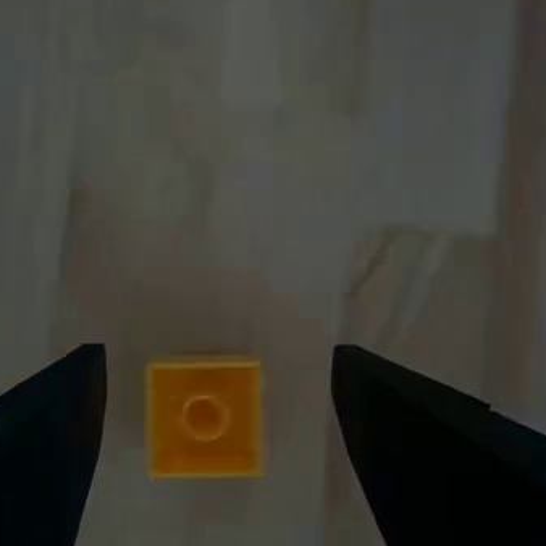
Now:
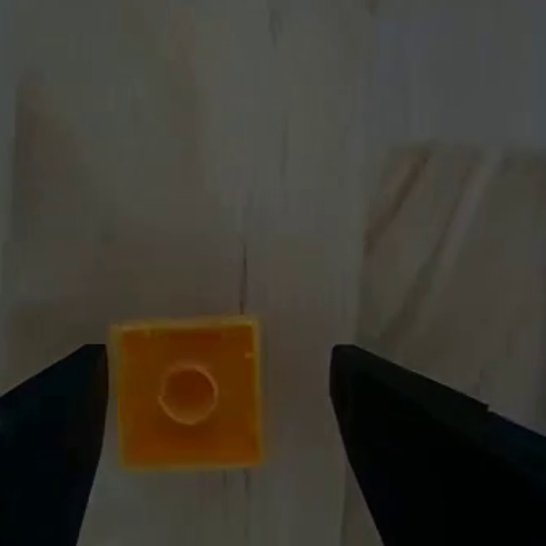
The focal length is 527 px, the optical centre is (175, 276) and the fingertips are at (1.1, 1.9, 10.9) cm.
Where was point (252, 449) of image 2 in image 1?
[252, 464]
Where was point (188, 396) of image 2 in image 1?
[203, 420]
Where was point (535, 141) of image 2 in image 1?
[474, 229]
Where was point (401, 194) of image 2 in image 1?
[371, 266]
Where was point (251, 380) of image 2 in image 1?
[252, 409]
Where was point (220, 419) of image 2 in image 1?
[227, 439]
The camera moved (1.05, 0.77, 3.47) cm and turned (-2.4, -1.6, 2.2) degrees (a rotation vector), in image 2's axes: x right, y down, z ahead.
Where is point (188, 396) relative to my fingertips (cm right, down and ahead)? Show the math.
Match in image 1: (203, 420)
Lens distortion: small
Corrected for the turn = (203, 420) rotated by (2.4, 1.6, -2.2) degrees = (222, 395)
Parallax in x = 222 - 188 = 34 px
Pixels from centre = 222 - 175 = 47 px
Depth = (focal length × move right - pixels from centre × move ahead) / parallax = (527 × 1.05 - 47 × 3.47) / 34 = (553.35 - 163.09) / 34 = 390.26 / 34 = 11.5 cm
Right of the camera = (x - centre x) × depth / focal length = (188 - 175) × 11.5 / 527 = 0.3 cm
Down from the camera = (y - centre y) × depth / focal length = (396 - 276) × 11.5 / 527 = 2.6 cm
From the fingertips = (right, down, depth) - fingertips = (0.3, 2.6, 11.5) - (1.1, 1.9, 10.9) = (-0.8, 0.7, 0.6) cm
Is that point where the fingertips would close? yes
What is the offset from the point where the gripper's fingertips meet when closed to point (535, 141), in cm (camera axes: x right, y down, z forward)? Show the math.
Match in image 1: (474, 229)
Lens distortion: small
Corrected for the turn = (474, 229) rotated by (2.4, 1.6, -2.2) degrees = (493, 194)
Parallax in y = 194 - 141 = 53 px
Pixels from centre = 194 - 276 = -82 px
Depth = (focal length × move down - pixels from centre × move ahead) / parallax = (527 × 0.77 - (-82) × 3.47) / 53 = (405.79 - (-284.54)) / 53 = 690.33 / 53 = 13.0 cm
Right of the camera = (x - centre x) × depth / focal length = (535 - 175) × 13.0 / 527 = 8.9 cm
Down from the camera = (y - centre y) × depth / focal length = (141 - 276) × 13.0 / 527 = -3.3 cm
From the fingertips = (right, down, depth) - fingertips = (8.9, -3.3, 13.0) - (1.1, 1.9, 10.9) = (7.8, -5.2, 2.1) cm
Is that point where the fingertips would close? no
